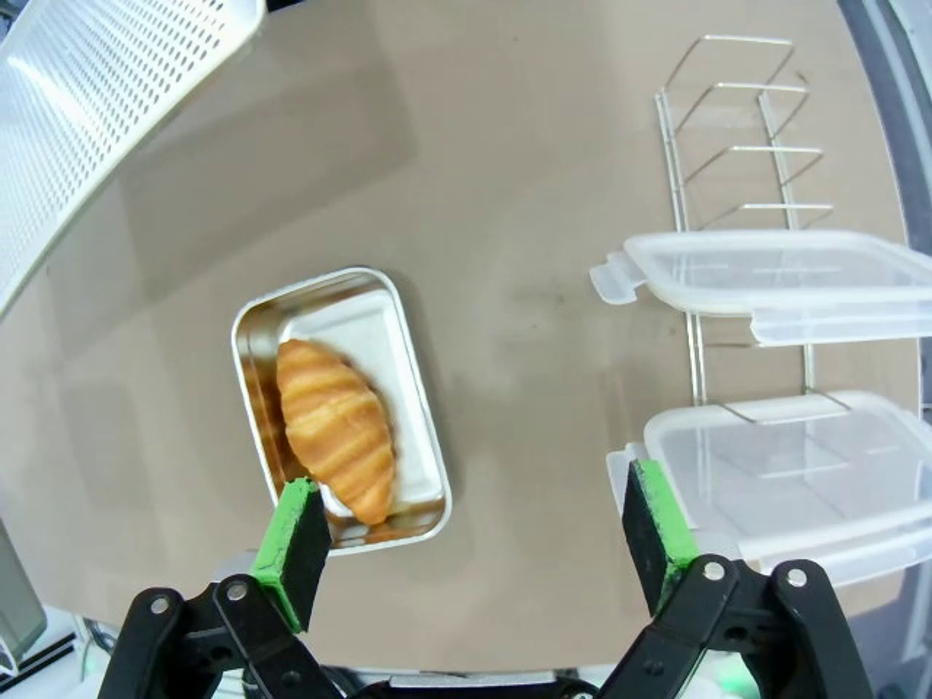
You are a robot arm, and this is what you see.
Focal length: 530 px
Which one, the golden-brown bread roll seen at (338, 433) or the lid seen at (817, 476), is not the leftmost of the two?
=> the lid
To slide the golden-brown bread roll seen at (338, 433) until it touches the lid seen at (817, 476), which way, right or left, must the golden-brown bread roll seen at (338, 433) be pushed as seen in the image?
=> right
